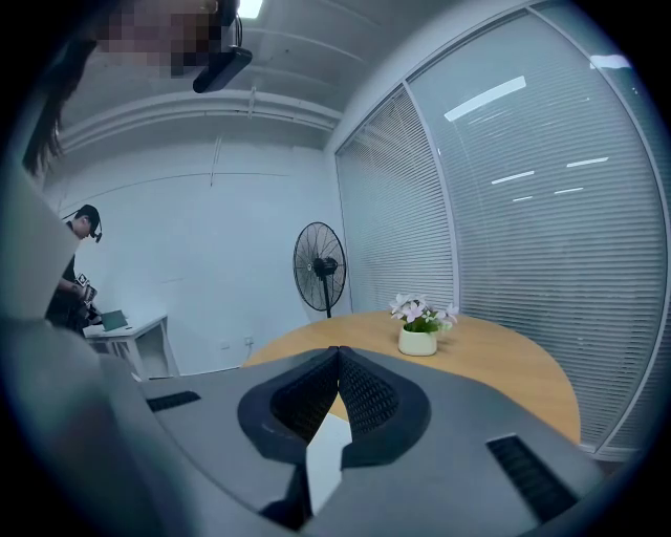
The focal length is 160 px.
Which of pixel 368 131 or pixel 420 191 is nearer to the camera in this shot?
pixel 420 191

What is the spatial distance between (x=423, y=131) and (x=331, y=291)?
1.432m

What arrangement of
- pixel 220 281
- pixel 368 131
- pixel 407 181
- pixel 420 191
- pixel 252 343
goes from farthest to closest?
pixel 252 343 > pixel 220 281 > pixel 368 131 > pixel 407 181 > pixel 420 191

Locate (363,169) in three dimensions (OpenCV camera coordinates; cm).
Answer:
(22.3, -90.4, 129.8)

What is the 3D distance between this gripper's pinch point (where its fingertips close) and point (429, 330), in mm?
430

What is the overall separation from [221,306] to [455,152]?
7.053 ft

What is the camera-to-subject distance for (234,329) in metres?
1.362

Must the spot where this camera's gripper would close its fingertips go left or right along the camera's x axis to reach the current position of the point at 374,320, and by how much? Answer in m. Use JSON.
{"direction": "right", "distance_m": 0.192}

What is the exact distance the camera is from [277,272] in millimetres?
1563

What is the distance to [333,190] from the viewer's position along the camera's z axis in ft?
5.659

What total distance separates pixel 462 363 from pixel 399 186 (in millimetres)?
1081

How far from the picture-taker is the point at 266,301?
59.68 inches

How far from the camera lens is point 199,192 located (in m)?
1.217

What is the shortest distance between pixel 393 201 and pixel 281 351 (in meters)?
1.142

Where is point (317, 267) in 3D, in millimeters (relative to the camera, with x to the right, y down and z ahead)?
(-190, -8, 1394)

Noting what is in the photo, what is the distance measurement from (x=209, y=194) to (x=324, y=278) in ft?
4.802

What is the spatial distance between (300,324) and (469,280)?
1.560 m

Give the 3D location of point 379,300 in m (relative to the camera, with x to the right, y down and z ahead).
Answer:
(0.342, 0.268, 1.311)

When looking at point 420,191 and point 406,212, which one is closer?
point 420,191

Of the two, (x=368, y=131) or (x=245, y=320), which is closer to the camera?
(x=368, y=131)

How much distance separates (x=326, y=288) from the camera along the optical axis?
1448 mm

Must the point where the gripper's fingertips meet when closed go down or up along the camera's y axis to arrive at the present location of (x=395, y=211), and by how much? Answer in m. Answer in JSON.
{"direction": "up", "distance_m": 0.466}

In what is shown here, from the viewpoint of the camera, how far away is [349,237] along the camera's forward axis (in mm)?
1598

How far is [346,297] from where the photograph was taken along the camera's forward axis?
5.664ft

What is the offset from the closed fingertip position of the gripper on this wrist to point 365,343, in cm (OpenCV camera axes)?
(10.6, 22.5, 45.0)

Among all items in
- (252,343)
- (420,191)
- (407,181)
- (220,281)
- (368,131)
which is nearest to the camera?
(420,191)

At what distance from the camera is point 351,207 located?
4.948ft
